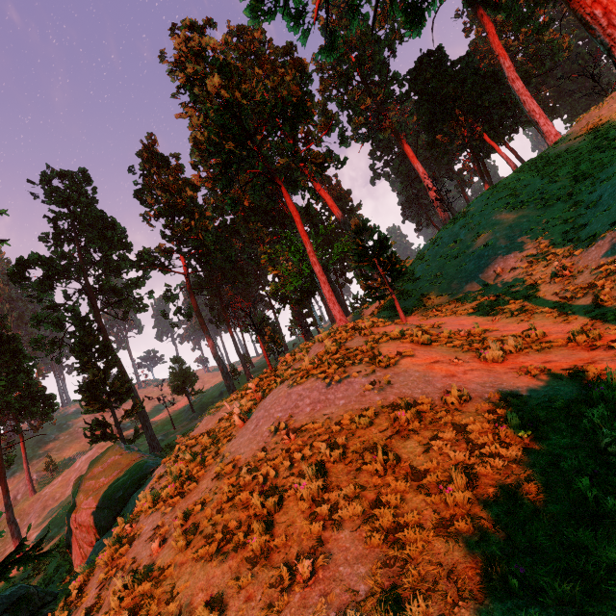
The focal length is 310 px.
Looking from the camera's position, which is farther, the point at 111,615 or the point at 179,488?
the point at 179,488

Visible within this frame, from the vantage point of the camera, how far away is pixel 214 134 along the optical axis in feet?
60.6

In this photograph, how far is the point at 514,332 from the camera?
1048 cm

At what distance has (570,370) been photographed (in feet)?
21.5

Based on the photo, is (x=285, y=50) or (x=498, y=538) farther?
(x=285, y=50)

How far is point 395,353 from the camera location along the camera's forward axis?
29.6 ft

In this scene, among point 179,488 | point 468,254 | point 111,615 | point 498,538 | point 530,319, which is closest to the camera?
point 498,538

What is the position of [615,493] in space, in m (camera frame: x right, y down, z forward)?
(3.28, 1.98, 3.29)

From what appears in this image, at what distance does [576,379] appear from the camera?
6086 mm

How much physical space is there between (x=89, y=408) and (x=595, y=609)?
3251cm

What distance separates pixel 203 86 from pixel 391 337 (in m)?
20.2

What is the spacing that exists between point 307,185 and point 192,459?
1587 centimetres

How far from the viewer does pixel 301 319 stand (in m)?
43.3

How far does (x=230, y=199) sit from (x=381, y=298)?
12553mm

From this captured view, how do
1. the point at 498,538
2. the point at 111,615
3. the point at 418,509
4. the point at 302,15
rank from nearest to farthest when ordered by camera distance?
the point at 498,538
the point at 418,509
the point at 111,615
the point at 302,15

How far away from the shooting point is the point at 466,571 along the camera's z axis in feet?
10.7

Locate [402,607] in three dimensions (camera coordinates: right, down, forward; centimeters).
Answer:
(99, 312, 321)

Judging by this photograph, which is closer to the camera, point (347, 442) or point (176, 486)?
point (347, 442)

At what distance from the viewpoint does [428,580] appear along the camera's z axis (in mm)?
3342

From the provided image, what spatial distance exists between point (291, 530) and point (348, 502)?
39.6 inches

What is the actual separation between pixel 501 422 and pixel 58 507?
47848 millimetres

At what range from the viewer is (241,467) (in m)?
7.12

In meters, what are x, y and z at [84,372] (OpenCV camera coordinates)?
(-20.74, 6.02, 28.55)
